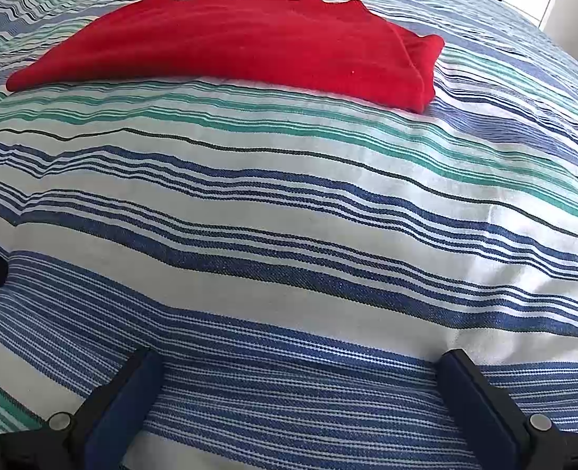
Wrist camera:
Answer this for the image: point (237, 362) closer to the camera than point (515, 460)? True or false?

false

What is the distance between the camera and point (359, 47), in centimeters? Round it.

20 cm

Distance of point (83, 49) from the lens, in centimeters? Round it.

22 cm

I want to know how far point (487, 137) is from the camera. [centimeters] Round it.

17 cm

How far does point (487, 137) sit from point (515, 460), in centimeters? Round it.

18 cm

Where along the depth axis is point (354, 90), counting from the camera, in centimeters? Round it.

18 cm

